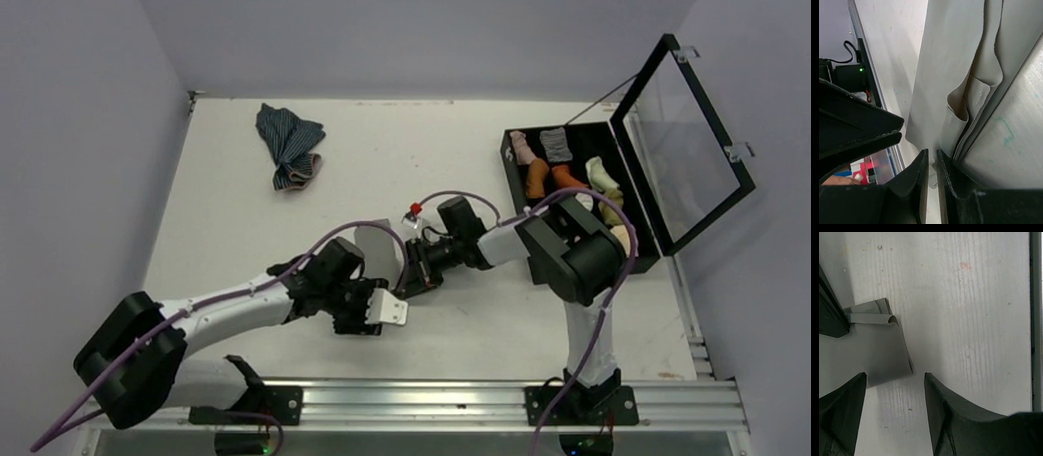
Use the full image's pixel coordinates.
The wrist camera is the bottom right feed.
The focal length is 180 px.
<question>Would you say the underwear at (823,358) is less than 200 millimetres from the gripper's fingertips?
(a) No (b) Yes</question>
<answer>(b) Yes</answer>
